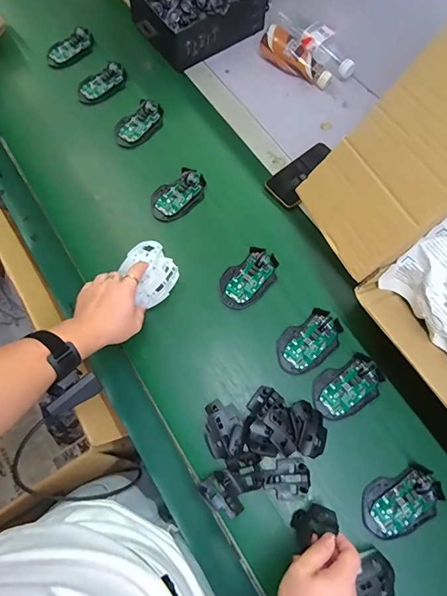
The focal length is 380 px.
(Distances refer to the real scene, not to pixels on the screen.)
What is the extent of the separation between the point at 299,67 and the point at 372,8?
537 mm

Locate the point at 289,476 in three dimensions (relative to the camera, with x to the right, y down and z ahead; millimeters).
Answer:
(95, 258, 540)

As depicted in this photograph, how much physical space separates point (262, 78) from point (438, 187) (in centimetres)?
53.1

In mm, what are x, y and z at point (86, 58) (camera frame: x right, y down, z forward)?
(-299, -523, 829)

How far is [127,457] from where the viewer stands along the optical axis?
65.0 cm

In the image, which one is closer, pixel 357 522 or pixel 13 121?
pixel 357 522

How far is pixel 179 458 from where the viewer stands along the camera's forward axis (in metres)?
0.560

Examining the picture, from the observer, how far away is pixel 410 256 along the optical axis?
517 millimetres

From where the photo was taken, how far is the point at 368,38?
1131 millimetres

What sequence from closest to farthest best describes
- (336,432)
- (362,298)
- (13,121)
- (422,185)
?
(422,185)
(362,298)
(336,432)
(13,121)

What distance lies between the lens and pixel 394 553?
1.728ft

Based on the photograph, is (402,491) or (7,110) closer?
(402,491)

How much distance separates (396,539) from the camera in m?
0.531

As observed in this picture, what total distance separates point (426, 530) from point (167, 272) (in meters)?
0.532

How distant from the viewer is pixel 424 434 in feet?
1.931

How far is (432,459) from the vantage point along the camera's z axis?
1.880 ft

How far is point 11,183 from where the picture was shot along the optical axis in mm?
721

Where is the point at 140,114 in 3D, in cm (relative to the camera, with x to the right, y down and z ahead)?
(-16.6, -36.7, 75.8)

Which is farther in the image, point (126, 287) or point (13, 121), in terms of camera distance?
point (13, 121)

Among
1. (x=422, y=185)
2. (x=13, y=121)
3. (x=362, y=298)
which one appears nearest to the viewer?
(x=422, y=185)

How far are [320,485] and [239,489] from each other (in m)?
0.116

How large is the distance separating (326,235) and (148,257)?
0.288 m

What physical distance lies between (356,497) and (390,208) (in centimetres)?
39.6
